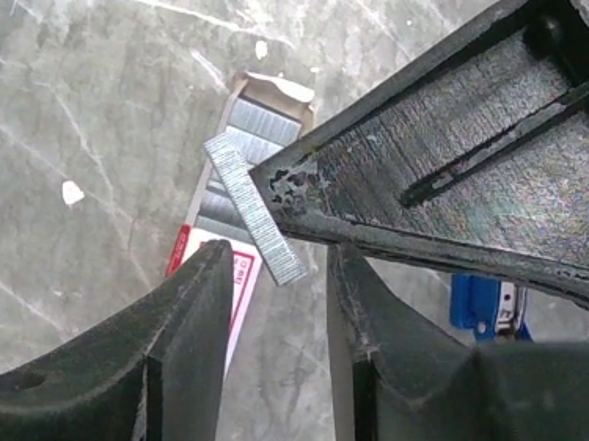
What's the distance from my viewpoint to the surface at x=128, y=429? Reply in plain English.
I'd say 0.068 m.

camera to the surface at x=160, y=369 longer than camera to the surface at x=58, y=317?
No.

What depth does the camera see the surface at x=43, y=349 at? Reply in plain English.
That's 0.294 m.

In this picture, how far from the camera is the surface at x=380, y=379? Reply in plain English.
Looks like 0.074 m.

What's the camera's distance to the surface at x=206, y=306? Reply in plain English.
0.116 m.

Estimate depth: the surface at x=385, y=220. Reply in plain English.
The camera is 0.146 m from the surface at x=385, y=220.

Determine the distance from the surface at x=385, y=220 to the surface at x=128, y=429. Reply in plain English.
Around 0.088 m, point to point.

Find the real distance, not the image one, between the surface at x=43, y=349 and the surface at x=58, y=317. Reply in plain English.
It's about 0.014 m.

